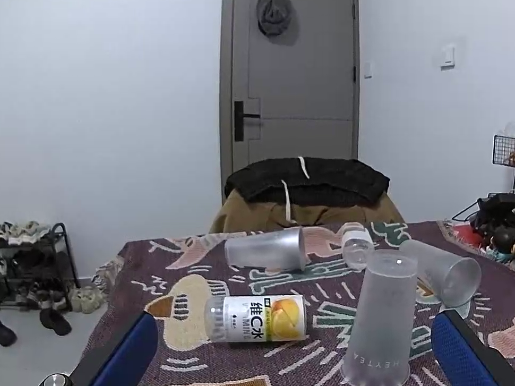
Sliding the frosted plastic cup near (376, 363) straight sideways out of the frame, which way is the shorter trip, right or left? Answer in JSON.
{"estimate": "right"}
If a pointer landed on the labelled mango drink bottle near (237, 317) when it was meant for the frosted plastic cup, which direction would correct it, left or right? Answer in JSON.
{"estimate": "right"}
